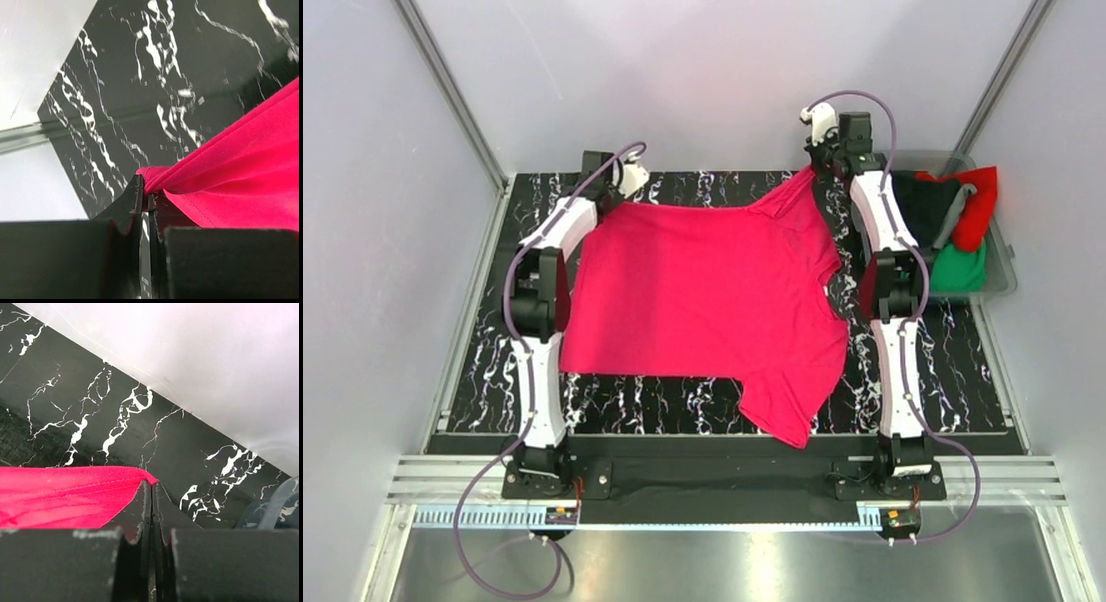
Q1. Determine whether the spot at 149,445 is positioned at a distance of less than 54 cm from the camera. Return a boolean.
A1. True

Q2. Determine whether the spot at 113,438 is positioned at a distance of less than 10 cm from the camera. Return a boolean.
A2. False

Q3. Determine whether the spot at 213,323 is positioned at a distance of less than 8 cm from the camera. Return a boolean.
A3. False

Q4. Determine whether the spot at 146,335 is positioned at a distance of less than 9.9 cm from the camera. Return a boolean.
A4. False

Q5. Determine whether the spot at 218,429 is positioned at a distance of less than 65 cm from the camera. Return a boolean.
A5. True

Q6. Determine whether the spot at 197,341 is positioned at a distance of less than 8 cm from the camera. Return a boolean.
A6. False

